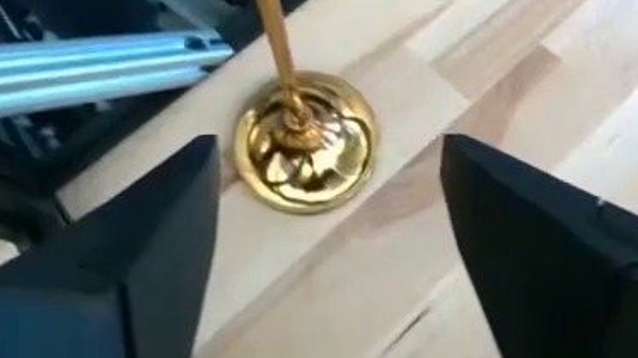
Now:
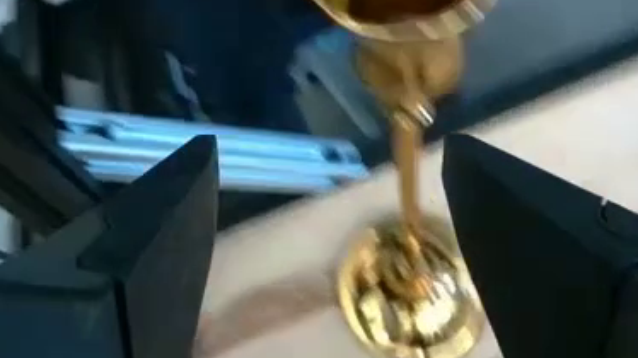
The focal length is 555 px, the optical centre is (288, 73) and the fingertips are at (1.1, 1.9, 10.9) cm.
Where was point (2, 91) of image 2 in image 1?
out of view
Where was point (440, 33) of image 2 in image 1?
out of view
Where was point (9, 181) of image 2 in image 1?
out of view
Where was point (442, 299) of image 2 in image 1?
[334, 143]
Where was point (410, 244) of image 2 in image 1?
[295, 103]
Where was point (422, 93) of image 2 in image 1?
out of view
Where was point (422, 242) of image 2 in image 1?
[304, 98]
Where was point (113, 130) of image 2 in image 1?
out of view
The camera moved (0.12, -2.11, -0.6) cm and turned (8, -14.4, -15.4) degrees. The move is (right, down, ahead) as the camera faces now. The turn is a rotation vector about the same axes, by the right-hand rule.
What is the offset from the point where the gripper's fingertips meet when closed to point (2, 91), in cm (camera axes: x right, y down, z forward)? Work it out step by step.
In image 1: out of view, so can't triangulate
Depth by eye ≈ 17.3 cm
Right of the camera = (x - centre x) × depth / focal length = (2 - 288) × 17.3 / 555 = -8.9 cm
Down from the camera = (y - centre y) × depth / focal length = (91 - 73) × 17.3 / 555 = 0.6 cm
From the fingertips = (right, down, depth) - fingertips = (-8.9, 0.6, 17.3) - (1.1, 1.9, 10.9) = (-10.0, -1.3, 6.4) cm
Would the fingertips close on that exact spot? no
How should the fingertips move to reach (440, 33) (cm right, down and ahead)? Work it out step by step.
In image 1: out of view, so can't triangulate
Depth by eye ≈ 9.5 cm
Right of the camera = (x - centre x) × depth / focal length = (440 - 288) × 9.5 / 555 = 2.6 cm
Down from the camera = (y - centre y) × depth / focal length = (33 - 73) × 9.5 / 555 = -0.7 cm
From the fingertips = (right, down, depth) - fingertips = (2.6, -0.7, 9.5) - (1.1, 1.9, 10.9) = (1.5, -2.6, -1.4) cm
Would the fingertips close on that exact spot? no
